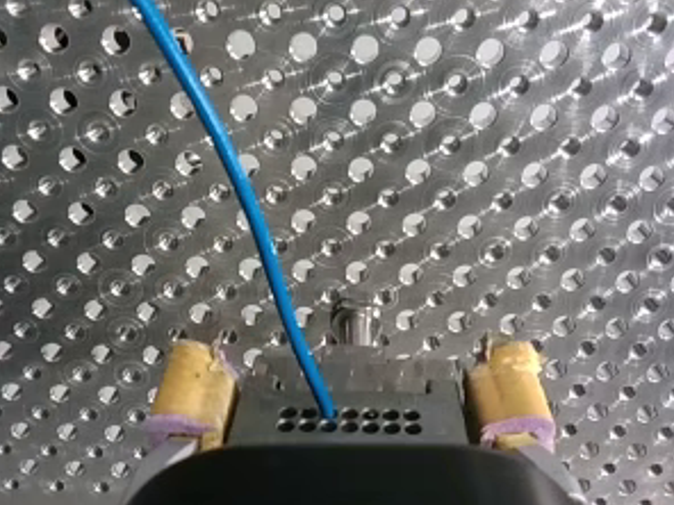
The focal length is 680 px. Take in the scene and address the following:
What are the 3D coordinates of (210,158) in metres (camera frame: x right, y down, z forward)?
(-0.043, -0.032, 0.236)

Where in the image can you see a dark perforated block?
(360, 417)

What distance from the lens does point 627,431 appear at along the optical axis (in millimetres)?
282

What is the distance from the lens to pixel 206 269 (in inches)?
10.09

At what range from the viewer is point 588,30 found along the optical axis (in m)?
0.22

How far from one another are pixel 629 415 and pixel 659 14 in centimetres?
15.6

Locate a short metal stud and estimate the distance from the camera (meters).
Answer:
(354, 319), 0.256 meters

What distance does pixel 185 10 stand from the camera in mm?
217

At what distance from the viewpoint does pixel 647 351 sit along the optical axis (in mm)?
266

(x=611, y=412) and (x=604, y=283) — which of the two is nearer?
(x=604, y=283)

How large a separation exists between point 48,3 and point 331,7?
0.288 feet

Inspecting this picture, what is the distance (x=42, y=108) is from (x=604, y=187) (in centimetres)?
19.3

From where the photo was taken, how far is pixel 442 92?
0.22 m

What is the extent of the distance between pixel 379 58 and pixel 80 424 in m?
0.19

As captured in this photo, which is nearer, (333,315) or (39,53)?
(39,53)

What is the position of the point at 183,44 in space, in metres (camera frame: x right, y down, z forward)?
(-0.049, -0.066, 0.222)

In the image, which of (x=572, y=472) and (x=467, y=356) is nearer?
(x=467, y=356)

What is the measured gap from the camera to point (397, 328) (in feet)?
0.86

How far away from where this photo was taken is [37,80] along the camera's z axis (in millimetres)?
228
